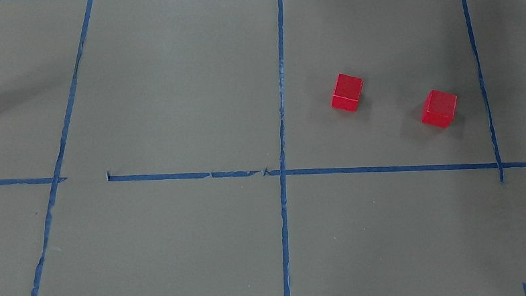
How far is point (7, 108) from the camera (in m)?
0.860
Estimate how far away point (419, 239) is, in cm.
79.6
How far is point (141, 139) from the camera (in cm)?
84.8
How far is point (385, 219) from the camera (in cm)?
80.9
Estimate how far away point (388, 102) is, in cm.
90.4
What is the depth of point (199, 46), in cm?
93.3
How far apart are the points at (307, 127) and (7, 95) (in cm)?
57.0
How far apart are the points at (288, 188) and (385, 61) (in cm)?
32.7
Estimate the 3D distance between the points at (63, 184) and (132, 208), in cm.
12.9
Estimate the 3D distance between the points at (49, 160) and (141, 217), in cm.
20.1
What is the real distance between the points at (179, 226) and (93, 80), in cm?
33.8
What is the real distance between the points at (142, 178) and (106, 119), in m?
0.141
